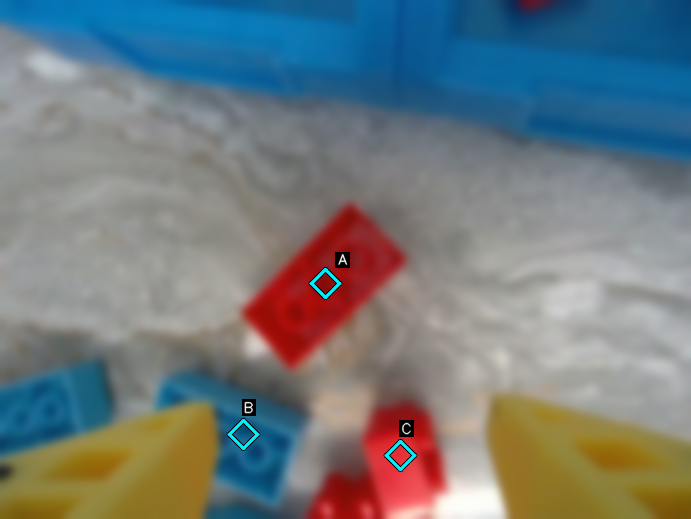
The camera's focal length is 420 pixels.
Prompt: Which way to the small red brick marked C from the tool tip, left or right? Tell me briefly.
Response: Confirmed: right.

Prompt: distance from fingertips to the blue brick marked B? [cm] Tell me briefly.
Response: Estimated at 10.0 cm.

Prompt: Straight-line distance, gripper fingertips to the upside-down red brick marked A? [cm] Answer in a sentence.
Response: It measures 8.0 cm.

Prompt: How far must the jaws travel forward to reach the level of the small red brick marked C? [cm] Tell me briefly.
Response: 3.7 cm ahead.

